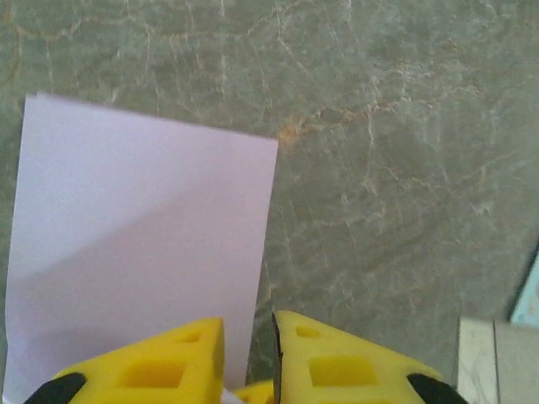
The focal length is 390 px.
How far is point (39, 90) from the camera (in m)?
0.125
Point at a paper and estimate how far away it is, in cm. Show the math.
Position in the image: (142, 210)
Endpoints: (10, 249), (258, 275)
Size in pixels = √((258 - 10)² + (275 - 249)²) = 249 px
Actual size ≈ 10.1 cm
Distance = focal length · actual size / size in pixels = 390 · 10.1 / 249 = 15.8 cm
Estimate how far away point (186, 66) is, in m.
0.154
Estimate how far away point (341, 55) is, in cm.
20.2
